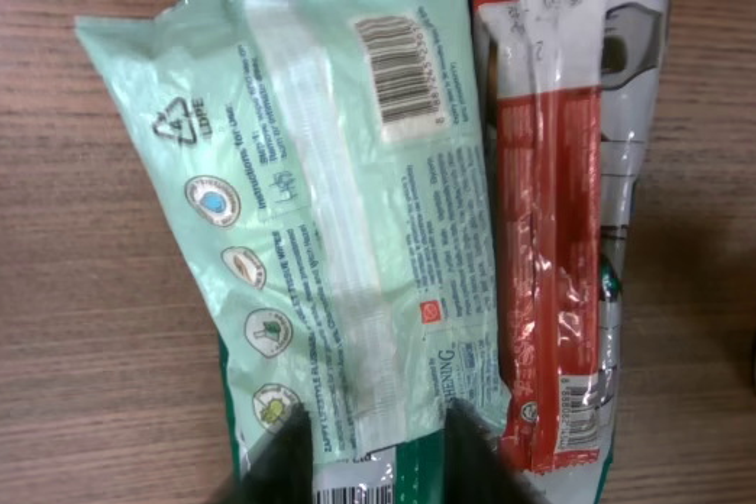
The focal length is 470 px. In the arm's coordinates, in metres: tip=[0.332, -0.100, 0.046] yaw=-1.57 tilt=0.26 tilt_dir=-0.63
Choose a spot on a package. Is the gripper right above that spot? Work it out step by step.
Package: at (299, 102)
Spot straight below the gripper: (364, 376)
Gap right in the picture ≈ -0.014 m
Gap up in the picture ≈ 0.065 m
Picture right, in the arm's axes = (cos(yaw), sin(yaw)) = (cos(-1.57), sin(-1.57)) = (0.001, -1.000)
Picture up, in the arm's axes = (-sin(yaw), cos(yaw)) = (1.000, 0.001)
Move = gap right * picture right + gap up * picture up = -0.014 * (0.001, -1.000) + 0.065 * (1.000, 0.001) = (0.065, 0.014) m
New position = tip + move = (0.332, -0.100) + (0.065, 0.014) = (0.397, -0.086) m
Length of the move = sqrt(0.065^2 + 0.014^2) = 0.066 m
Lined up (within 0.02 m)? 0.066 >= 0.02, so no
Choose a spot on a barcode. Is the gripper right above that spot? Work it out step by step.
Barcode: at (391, 35)
Spot straight below the gripper: (364, 376)
Gap right in the picture ≈ 0.007 m
Gap up in the picture ≈ 0.079 m
Picture right, in the arm's axes = (cos(yaw), sin(yaw)) = (cos(-1.57), sin(-1.57)) = (0.001, -1.000)
Picture up, in the arm's axes = (-sin(yaw), cos(yaw)) = (1.000, 0.001)
Move = gap right * picture right + gap up * picture up = 0.007 * (0.001, -1.000) + 0.079 * (1.000, 0.001) = (0.079, -0.007) m
New position = tip + move = (0.332, -0.100) + (0.079, -0.007) = (0.411, -0.107) m
Length of the move = sqrt(0.079^2 + (-0.007)^2) = 0.079 m
Lined up (within 0.02 m)? 0.079 >= 0.02, so no
